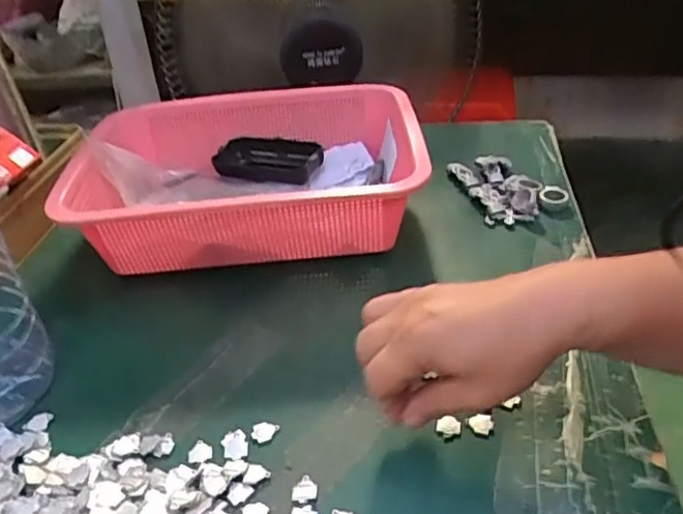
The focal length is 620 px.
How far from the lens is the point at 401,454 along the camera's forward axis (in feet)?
1.193

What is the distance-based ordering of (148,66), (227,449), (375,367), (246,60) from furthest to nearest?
(246,60) → (148,66) → (227,449) → (375,367)

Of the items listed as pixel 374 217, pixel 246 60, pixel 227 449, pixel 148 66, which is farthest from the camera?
pixel 246 60

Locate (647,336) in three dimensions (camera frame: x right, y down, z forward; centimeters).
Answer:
(15.3, 4.0, 30.9)

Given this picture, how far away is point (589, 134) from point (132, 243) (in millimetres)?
2083

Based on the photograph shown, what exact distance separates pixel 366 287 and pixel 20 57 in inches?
59.90

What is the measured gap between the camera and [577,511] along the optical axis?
0.325 metres

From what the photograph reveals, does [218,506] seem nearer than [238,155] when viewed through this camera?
Yes

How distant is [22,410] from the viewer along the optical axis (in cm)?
40.9

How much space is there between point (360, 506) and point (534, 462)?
0.336ft

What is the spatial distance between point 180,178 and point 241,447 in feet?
1.040

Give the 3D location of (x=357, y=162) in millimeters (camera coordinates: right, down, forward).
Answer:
(15, -91, 596)

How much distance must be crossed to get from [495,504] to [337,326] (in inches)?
6.93

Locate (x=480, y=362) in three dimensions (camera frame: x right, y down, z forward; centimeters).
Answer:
(6.9, 5.2, 30.9)

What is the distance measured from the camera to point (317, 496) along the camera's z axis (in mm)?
344

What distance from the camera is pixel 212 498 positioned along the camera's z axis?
1.119ft

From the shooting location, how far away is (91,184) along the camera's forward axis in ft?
1.695

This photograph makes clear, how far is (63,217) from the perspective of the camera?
46.0cm

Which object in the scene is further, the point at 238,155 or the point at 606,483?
the point at 238,155

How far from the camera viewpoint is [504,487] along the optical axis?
0.341 meters

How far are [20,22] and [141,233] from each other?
1482 millimetres

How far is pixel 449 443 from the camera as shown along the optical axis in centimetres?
37.0

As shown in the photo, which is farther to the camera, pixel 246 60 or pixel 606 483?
pixel 246 60
